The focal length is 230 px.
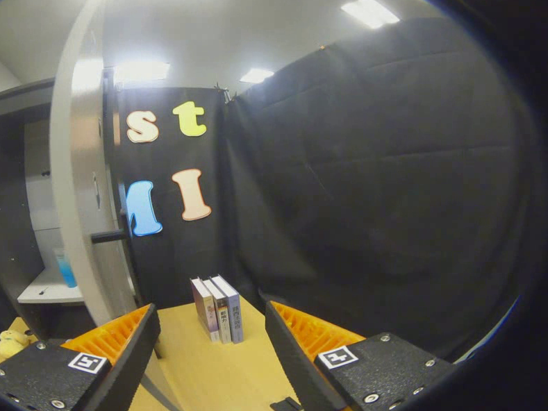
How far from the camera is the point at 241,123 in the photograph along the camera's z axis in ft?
4.188

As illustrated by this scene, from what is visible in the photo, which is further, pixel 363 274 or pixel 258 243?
pixel 258 243

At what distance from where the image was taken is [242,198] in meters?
1.276

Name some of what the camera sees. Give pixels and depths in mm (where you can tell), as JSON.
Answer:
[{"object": "pale shelf", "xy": [48, 293], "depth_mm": 323}, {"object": "light wooden tabletop", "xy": [217, 366], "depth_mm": 496}, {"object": "black cloth booth wall", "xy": [374, 179], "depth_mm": 719}, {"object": "dark bar handle", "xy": [109, 236]}]

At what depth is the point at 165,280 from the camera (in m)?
1.031

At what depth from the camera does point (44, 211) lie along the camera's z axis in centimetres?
45.0

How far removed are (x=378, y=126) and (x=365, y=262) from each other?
1.763 feet

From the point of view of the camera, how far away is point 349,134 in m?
0.750

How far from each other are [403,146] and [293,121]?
510mm

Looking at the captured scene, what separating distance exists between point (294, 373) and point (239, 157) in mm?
1297

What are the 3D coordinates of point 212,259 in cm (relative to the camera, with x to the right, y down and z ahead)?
(-33.4, 35.1, 120.2)

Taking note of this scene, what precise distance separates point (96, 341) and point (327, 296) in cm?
99.3

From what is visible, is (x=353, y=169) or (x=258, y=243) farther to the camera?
(x=258, y=243)

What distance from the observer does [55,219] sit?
18.79 inches

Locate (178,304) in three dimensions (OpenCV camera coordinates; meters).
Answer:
(-0.492, 0.635, 1.065)

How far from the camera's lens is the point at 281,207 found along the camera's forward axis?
43.27 inches

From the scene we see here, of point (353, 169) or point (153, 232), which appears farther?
point (153, 232)

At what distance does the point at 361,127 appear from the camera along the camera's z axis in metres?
0.706
